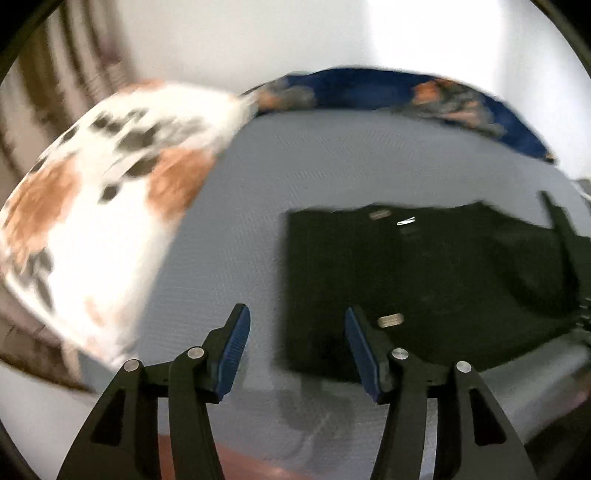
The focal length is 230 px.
Is it the spot at pixel (423, 129) or the spot at pixel (243, 203) that's farther from the camera?
spot at pixel (423, 129)
Quick one: depth of the spot at pixel (361, 86) in millimeters? Number only.
420
Between the spot at pixel (164, 285) and the spot at pixel (359, 136), how much farther out is the latter in millimeters? Number only.
142
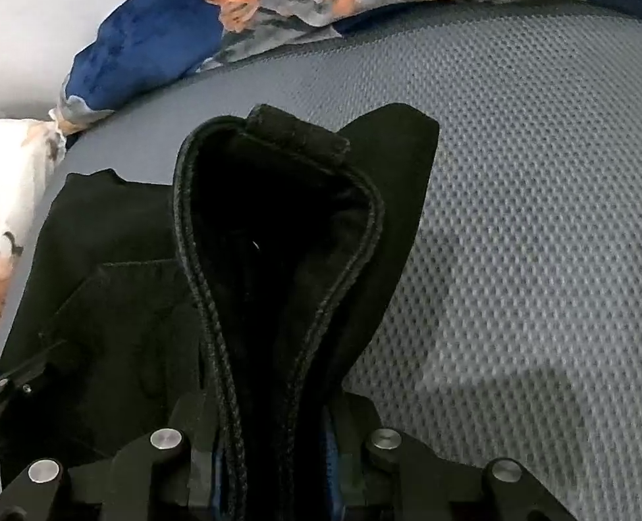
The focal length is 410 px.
Quick one: depth of the spot at pixel (552, 185) in millimeters? Number only.
185
Between the spot at pixel (577, 337) and the spot at pixel (511, 191), how much farther out is the latter in millimeters? Number only.
39
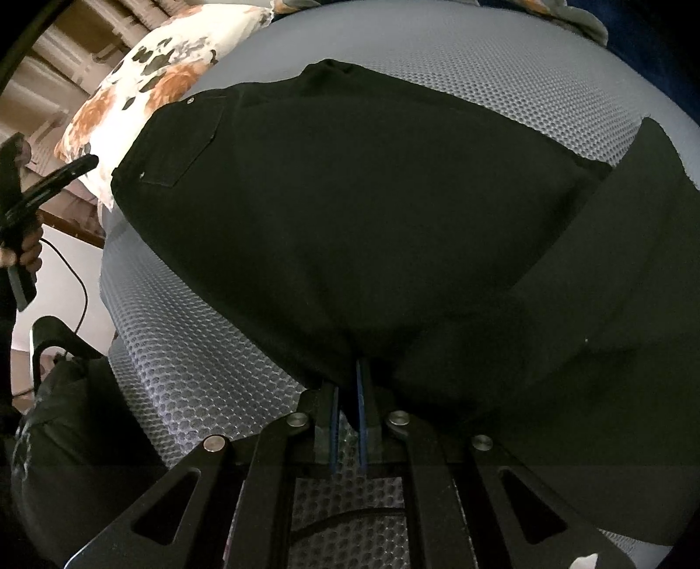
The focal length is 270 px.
Quick one: depth of the spot at pixel (227, 300) in millimeters? Number only.
148
Between the spot at pixel (162, 484) and the spot at pixel (417, 239), how much farther out is the latter in millimeters? Number only.
81
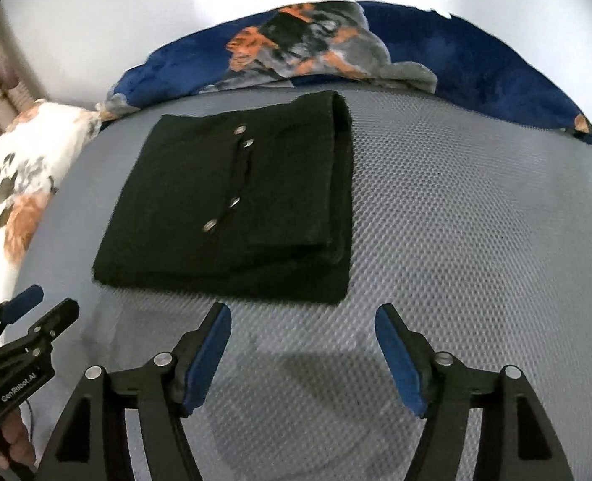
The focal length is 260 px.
Quick one: depth of the spot at pixel (443, 199) in millimeters? Number only.
209
Between the spot at pixel (133, 404) and the spot at pixel (368, 38), how much farther out is the latter in millimeters? Number only.
179
